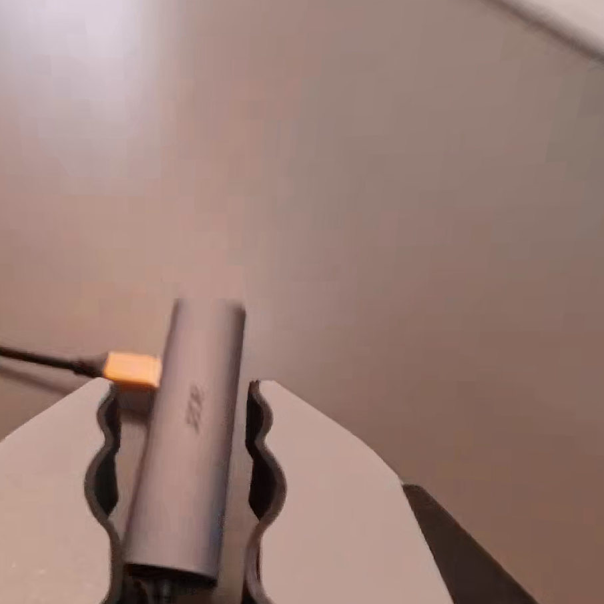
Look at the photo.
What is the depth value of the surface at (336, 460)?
~0.099 meters
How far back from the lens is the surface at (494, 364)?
~0.247 meters
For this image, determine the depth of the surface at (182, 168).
~0.281 meters
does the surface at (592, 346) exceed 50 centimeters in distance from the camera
no
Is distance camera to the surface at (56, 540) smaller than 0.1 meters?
yes
